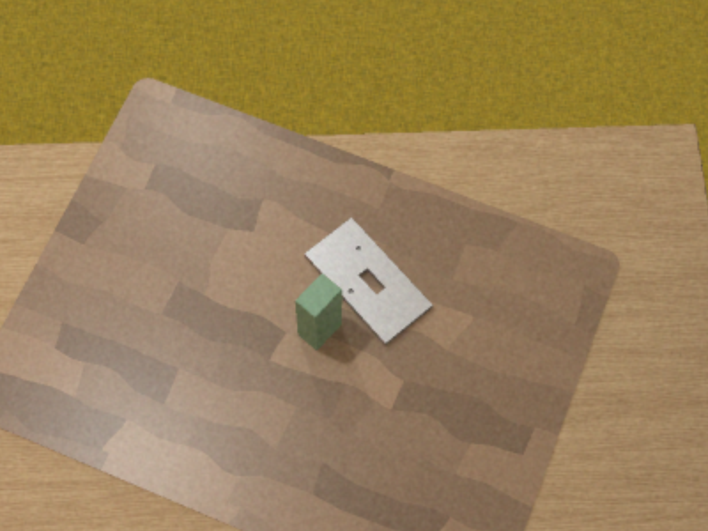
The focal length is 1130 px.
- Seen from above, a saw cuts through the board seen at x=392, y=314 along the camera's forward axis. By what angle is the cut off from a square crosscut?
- 50°
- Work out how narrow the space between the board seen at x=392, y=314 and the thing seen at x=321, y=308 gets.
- 1.8 centimeters
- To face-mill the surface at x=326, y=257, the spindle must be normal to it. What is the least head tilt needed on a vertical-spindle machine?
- 1°
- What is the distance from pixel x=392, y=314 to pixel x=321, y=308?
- 11.6 centimeters
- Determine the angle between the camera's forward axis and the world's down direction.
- 22°
